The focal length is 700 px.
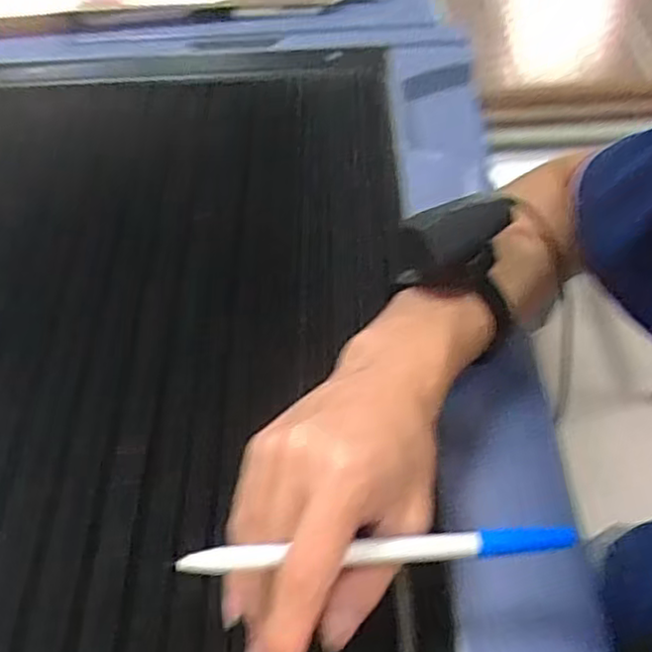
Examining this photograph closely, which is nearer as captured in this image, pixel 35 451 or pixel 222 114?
pixel 35 451

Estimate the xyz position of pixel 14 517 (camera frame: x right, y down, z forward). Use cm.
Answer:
(-18.3, 11.3, 41.0)

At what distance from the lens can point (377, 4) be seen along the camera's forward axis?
0.692 meters

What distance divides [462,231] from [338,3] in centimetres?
41.4

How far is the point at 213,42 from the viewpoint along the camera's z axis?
0.659 metres

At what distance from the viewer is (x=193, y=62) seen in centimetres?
64.3

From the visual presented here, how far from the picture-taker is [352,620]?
0.288m

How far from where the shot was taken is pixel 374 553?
289mm

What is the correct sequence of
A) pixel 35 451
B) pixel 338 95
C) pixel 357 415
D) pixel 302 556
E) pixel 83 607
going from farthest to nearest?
pixel 338 95 > pixel 35 451 > pixel 83 607 > pixel 357 415 > pixel 302 556

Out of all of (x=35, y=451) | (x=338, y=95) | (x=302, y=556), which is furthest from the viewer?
(x=338, y=95)

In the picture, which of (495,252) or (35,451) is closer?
(495,252)

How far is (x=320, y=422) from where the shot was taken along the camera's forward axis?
301 millimetres

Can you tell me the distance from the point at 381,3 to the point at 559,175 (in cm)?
33.7

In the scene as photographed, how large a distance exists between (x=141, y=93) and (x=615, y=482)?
3.993 ft

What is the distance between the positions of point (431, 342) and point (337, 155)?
0.955ft

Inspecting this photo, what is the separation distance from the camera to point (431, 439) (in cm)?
32.5

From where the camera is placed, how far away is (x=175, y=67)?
2.084 ft

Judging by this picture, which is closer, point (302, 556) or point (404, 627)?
point (302, 556)

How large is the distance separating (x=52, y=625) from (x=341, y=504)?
0.660 feet

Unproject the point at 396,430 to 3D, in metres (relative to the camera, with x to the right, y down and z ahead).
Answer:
(0.031, 0.046, 0.305)

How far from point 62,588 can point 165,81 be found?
17.32 inches

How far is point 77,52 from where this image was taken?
0.647 m

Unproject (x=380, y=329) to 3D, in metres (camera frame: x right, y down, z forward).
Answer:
(0.029, 0.002, 0.369)
